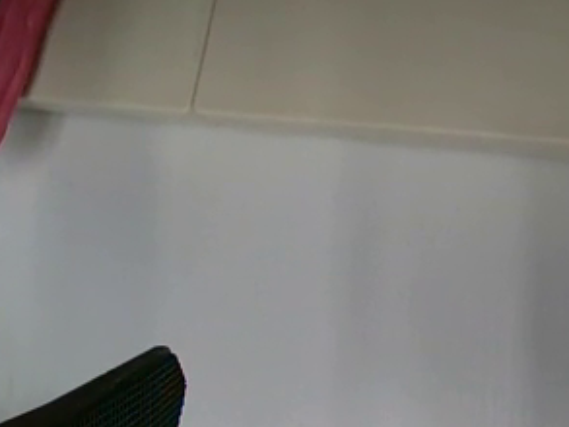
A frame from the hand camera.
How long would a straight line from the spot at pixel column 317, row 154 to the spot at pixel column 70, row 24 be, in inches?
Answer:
Estimated: 6.9 inches.
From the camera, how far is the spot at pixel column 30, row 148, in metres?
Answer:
The depth is 0.505 metres.
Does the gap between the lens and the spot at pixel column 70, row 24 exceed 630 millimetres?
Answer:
No.
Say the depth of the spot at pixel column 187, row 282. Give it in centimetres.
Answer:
Its depth is about 41.0 centimetres.
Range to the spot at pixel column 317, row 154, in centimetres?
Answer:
That's 37.4 centimetres.
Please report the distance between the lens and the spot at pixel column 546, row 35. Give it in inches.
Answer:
Close to 11.3 inches.
